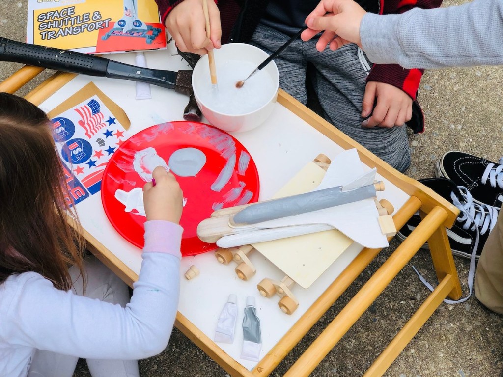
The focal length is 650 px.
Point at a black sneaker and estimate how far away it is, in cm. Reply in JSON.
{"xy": [464, 221], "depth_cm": 121.6}
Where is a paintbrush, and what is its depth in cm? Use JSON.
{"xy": [271, 57], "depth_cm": 95.9}
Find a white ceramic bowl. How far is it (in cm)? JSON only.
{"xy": [220, 63], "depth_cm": 101.2}
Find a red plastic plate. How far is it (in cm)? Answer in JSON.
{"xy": [194, 187], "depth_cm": 96.8}
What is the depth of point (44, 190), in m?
0.872
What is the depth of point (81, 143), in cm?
99.4
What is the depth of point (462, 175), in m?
1.281
